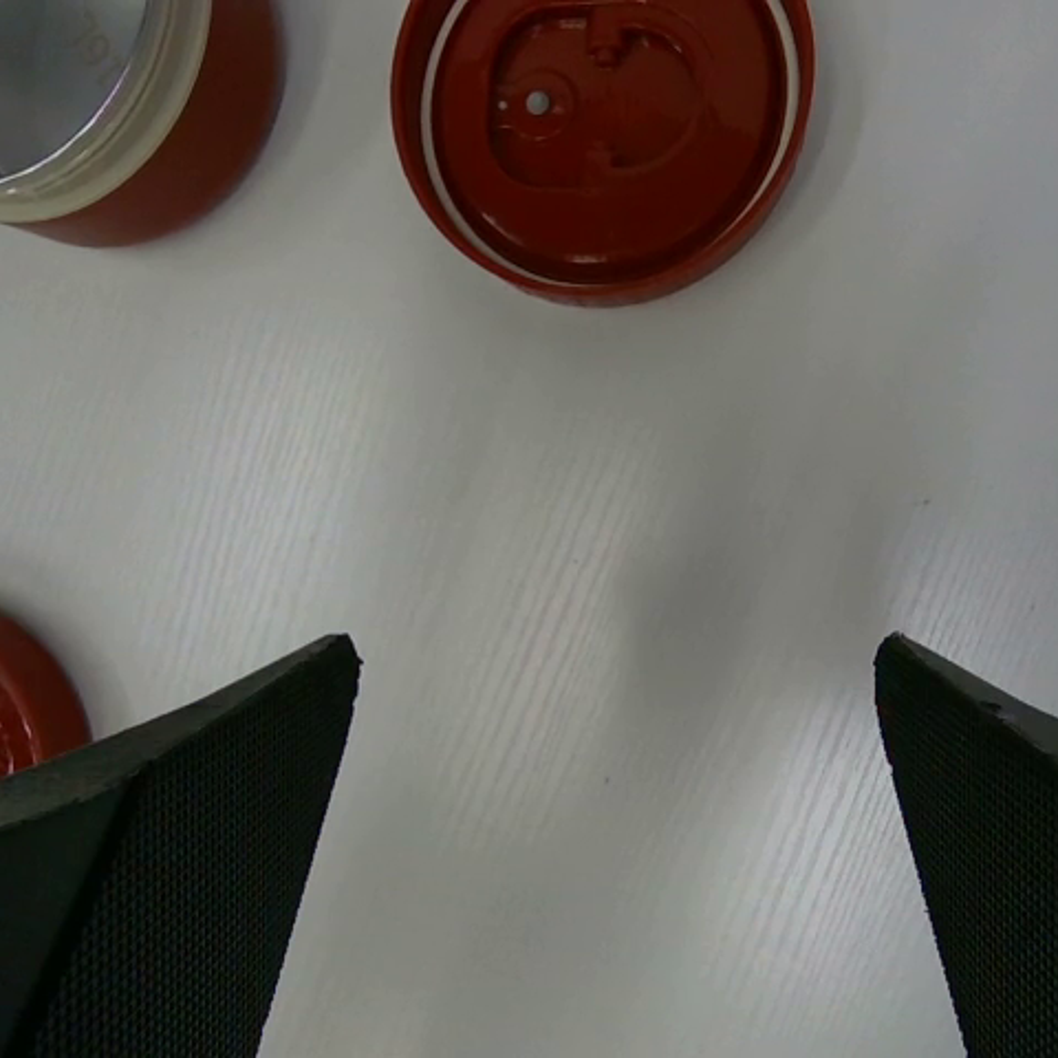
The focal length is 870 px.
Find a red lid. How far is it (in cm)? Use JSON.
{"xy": [598, 148], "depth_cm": 24.3}
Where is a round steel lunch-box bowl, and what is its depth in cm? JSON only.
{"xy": [128, 82], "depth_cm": 22.0}
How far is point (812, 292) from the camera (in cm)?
24.3
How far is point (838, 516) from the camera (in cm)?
24.3
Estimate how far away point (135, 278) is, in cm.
27.8
